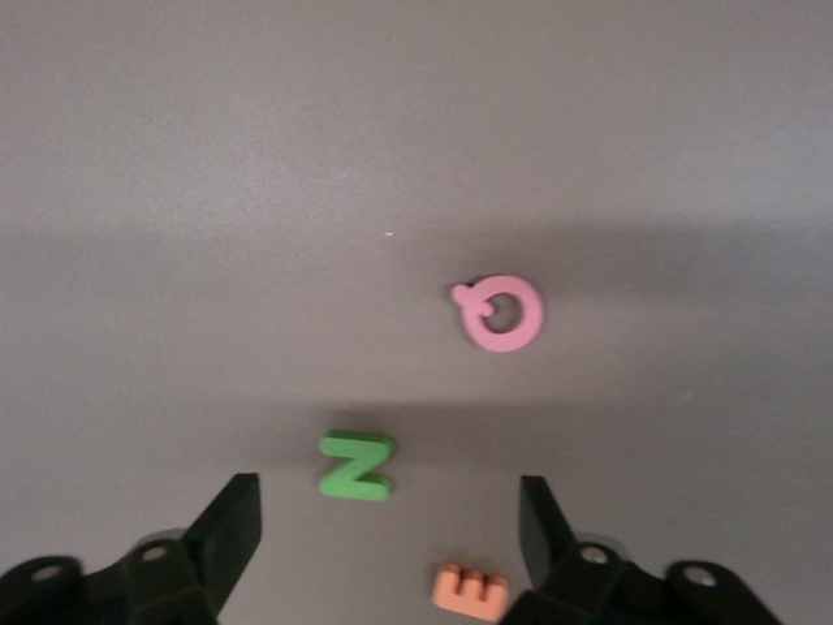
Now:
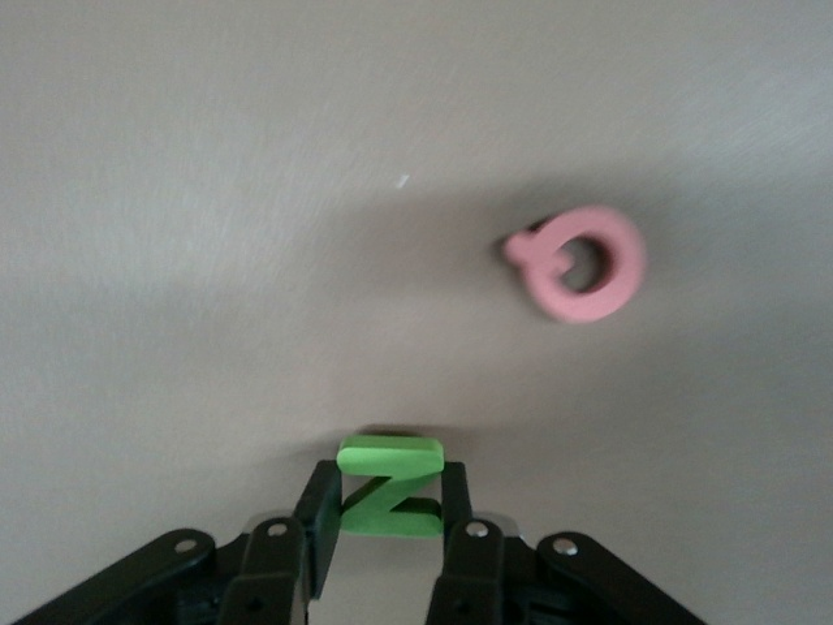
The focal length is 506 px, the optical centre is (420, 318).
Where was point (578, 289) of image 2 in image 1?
[496, 329]
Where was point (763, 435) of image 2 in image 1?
[613, 452]
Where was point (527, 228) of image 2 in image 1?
[466, 283]
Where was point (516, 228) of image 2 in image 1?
[460, 279]
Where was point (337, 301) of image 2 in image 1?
[331, 308]
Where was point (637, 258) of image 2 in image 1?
[538, 315]
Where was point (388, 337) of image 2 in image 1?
[362, 339]
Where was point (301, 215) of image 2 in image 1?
[315, 245]
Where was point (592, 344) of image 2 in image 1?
[503, 368]
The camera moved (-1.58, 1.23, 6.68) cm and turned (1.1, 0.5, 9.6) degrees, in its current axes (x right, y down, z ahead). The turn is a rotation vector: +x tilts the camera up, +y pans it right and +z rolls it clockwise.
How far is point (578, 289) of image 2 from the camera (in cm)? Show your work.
In image 1: (496, 329)
Lens distortion: small
Without the rotation = (496, 329) rotated by (-1.1, -0.5, -9.6) degrees = (493, 326)
Disparity in x = 493 - 578 = -85 px
Pixels from centre = 493 - 420 = 73 px
Depth = (focal length * move right - pixels from centre * move ahead) / disparity = (506 * (-1.58) - 73 * 6.68) / (-85) = (-799.48 - 487.64) / (-85) = -1287.12 / (-85) = 15.1 cm
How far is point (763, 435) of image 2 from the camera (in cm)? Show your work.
In image 1: (613, 452)
Lens distortion: small
Without the rotation = (613, 452) rotated by (-1.1, -0.5, -9.6) degrees = (629, 428)
Disparity in x = 629 - 763 = -134 px
Pixels from centre = 629 - 420 = 209 px
Depth = (focal length * move right - pixels from centre * move ahead) / disparity = (506 * (-1.58) - 209 * 6.68) / (-134) = (-799.48 - 1396.12) / (-134) = -2195.6 / (-134) = 16.4 cm
